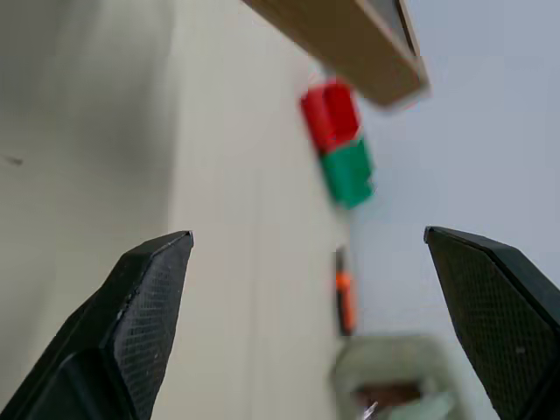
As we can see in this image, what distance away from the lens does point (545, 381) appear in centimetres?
6.0

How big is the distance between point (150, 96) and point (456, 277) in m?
0.209

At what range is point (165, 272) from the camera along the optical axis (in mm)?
80

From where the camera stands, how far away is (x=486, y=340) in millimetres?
74

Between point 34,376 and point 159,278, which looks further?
point 159,278

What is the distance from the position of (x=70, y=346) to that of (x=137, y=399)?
1.7cm

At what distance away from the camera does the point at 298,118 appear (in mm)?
549

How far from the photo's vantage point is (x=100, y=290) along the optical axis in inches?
2.60

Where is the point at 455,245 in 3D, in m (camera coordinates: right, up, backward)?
(0.045, -0.009, -0.086)

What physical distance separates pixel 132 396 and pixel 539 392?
0.241 feet

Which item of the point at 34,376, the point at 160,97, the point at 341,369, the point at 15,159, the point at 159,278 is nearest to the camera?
the point at 34,376

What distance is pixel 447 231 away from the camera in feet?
0.307

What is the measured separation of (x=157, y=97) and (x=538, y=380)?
9.29 inches

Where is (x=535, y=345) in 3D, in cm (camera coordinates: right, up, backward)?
(4.6, -2.4, -6.0)

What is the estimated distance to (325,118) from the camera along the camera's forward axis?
563 mm

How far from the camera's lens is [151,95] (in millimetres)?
226

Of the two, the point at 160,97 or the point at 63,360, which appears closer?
the point at 63,360

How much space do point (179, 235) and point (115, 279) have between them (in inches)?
1.05

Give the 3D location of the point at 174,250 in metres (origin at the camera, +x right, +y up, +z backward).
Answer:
(-0.025, -0.010, -0.087)

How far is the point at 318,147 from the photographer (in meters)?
0.592

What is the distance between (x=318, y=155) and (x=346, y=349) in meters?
0.317

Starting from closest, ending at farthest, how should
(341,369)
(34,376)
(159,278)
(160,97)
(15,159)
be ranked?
1. (34,376)
2. (159,278)
3. (15,159)
4. (160,97)
5. (341,369)
